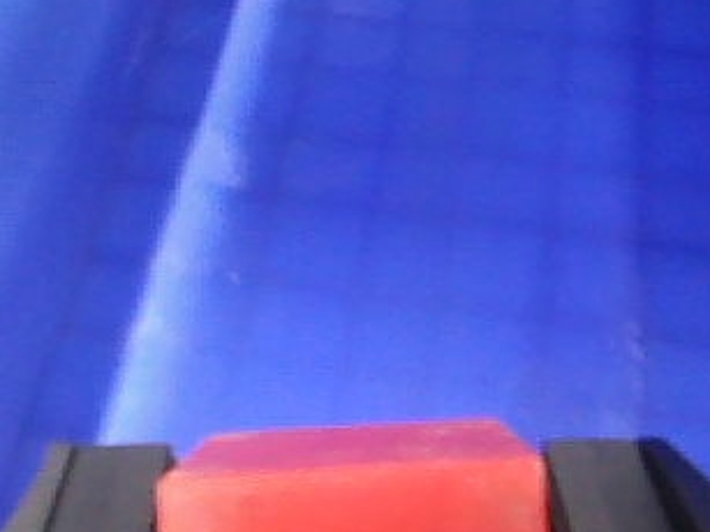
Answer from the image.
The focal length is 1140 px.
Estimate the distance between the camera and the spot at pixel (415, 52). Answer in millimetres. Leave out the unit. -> 432
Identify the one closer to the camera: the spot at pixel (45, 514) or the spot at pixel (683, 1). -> spot at pixel (45, 514)
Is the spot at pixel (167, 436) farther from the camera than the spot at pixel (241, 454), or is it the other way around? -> spot at pixel (167, 436)
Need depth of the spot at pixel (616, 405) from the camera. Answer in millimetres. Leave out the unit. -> 353
